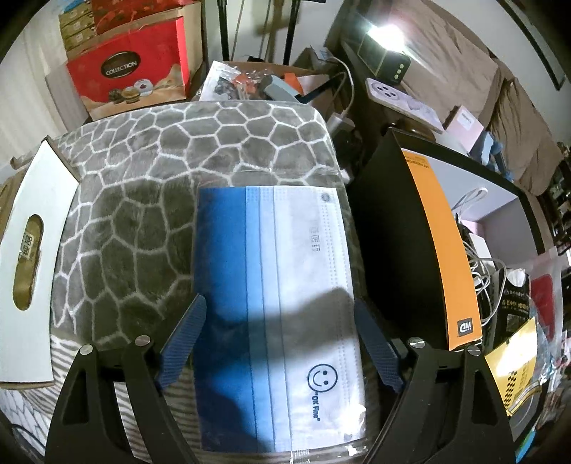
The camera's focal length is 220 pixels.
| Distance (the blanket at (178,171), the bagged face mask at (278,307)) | 123 mm |
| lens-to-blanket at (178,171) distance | 152 mm |
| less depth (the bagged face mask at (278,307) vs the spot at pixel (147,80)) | the bagged face mask at (278,307) |
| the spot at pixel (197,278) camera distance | 123 mm |
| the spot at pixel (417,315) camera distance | 94 mm |
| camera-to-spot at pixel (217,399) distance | 95 mm |
